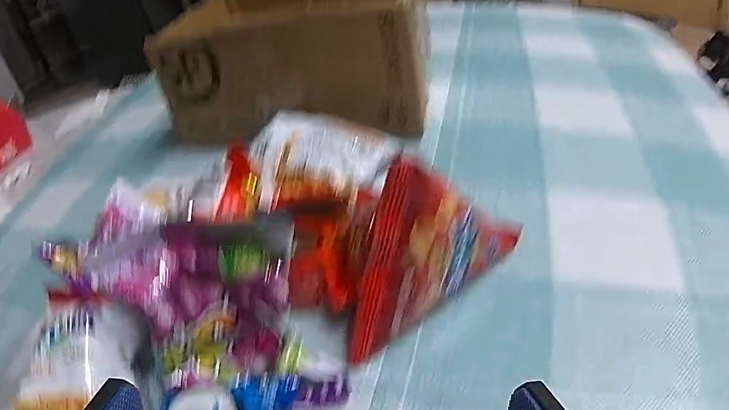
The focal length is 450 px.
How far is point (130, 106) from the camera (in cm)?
56.6
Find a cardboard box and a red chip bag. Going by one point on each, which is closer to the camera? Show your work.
Cardboard box: pixel (329, 41), depth ≈ 28.5 cm
Red chip bag: pixel (431, 241), depth ≈ 18.4 cm
Compare the depths: 18.4 < 28.5
Closer: red chip bag
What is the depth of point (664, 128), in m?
0.284
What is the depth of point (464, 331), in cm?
21.2
